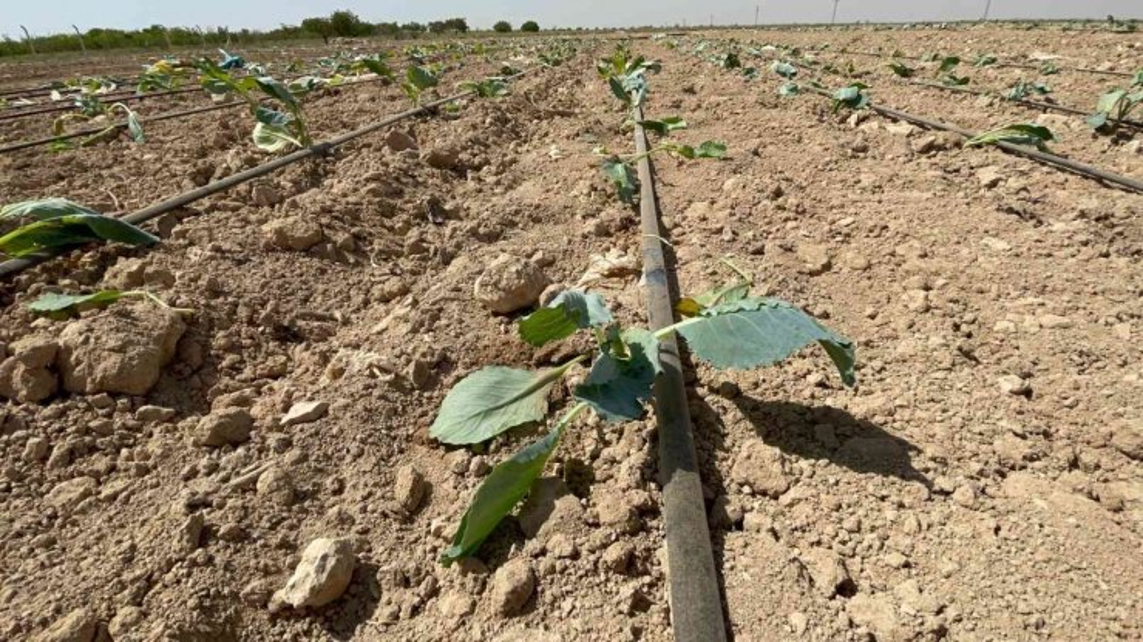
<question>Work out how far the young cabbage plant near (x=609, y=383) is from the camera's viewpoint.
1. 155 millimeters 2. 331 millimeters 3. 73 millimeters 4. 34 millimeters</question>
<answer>2</answer>
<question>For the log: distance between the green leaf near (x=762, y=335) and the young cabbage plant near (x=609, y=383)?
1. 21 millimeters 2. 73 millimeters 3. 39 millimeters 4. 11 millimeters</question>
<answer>2</answer>
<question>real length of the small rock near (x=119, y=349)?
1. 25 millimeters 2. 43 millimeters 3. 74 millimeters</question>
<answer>3</answer>
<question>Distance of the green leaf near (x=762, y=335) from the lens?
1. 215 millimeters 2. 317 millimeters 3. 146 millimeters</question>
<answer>2</answer>
